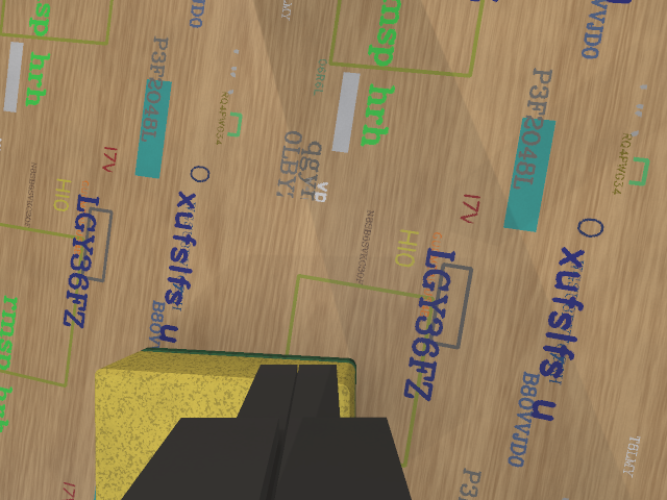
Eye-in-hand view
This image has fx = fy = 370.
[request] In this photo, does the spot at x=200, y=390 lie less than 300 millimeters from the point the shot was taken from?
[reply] Yep.
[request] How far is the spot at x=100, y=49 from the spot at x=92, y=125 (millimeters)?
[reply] Straight line: 40 millimeters.
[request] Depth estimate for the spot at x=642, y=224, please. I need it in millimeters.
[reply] That's 160 millimeters.
